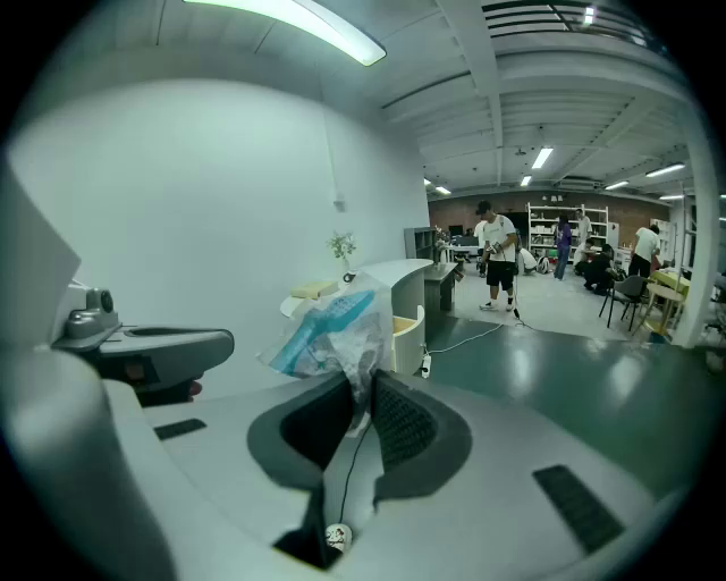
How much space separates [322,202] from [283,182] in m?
0.29

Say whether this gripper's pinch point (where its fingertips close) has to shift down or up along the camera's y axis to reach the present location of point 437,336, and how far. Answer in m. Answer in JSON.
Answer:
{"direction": "down", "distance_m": 0.384}

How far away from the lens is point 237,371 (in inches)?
27.96

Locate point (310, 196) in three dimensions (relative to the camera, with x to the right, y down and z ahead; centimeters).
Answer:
(-31.7, -57.5, 95.9)

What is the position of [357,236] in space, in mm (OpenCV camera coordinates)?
(-28, -416, 1308)

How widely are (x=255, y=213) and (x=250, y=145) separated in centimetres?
38.5

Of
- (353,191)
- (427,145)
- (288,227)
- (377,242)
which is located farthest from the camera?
(427,145)

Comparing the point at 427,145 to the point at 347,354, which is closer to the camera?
the point at 347,354

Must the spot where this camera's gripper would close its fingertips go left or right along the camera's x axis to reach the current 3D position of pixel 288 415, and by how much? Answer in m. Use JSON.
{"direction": "left", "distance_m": 0.021}

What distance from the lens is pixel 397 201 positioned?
5.507 ft

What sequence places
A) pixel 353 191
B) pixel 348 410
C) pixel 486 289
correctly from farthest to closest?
1. pixel 486 289
2. pixel 353 191
3. pixel 348 410

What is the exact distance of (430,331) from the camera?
1558 mm

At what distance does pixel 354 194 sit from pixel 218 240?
3.255 feet

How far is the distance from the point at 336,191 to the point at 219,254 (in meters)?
0.83

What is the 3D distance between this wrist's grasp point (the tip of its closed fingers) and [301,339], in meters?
0.04

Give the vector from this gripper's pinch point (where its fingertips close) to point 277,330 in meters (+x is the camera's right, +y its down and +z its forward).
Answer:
(-0.465, 0.180, 0.780)

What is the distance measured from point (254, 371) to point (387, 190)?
1816 mm

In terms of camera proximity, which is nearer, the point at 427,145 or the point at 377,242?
the point at 377,242

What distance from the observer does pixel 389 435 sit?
0.08 meters

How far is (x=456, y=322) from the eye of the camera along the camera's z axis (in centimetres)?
162.0

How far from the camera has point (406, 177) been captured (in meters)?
1.79

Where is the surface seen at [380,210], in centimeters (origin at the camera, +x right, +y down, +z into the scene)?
(17.7, -72.8, 148.2)

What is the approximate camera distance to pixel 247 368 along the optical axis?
754mm

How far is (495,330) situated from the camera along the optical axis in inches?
52.79

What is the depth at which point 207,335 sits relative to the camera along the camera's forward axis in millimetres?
120

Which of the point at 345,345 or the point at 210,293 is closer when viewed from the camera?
the point at 345,345

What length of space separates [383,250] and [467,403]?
5.220 feet
